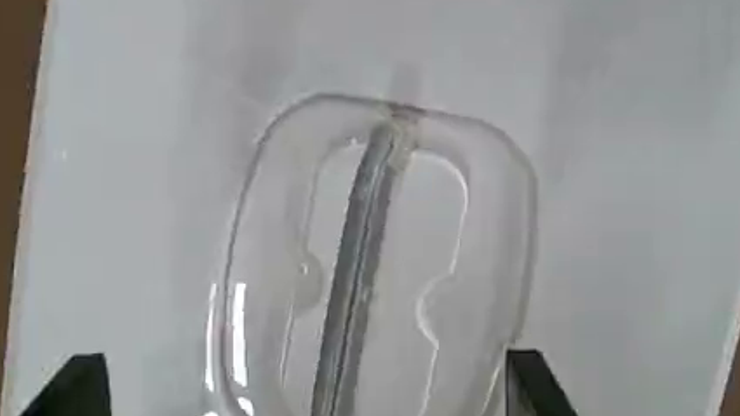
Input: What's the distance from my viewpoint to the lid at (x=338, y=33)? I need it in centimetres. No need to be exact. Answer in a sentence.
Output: I'd estimate 21 cm.
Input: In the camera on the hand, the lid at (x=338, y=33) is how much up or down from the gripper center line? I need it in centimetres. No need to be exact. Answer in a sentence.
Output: Go 7 cm up.
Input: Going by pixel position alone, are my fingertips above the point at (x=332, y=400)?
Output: Yes.
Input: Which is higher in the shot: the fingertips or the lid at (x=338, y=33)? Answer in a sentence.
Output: In the shot, the lid at (x=338, y=33) appears higher than the fingertips.
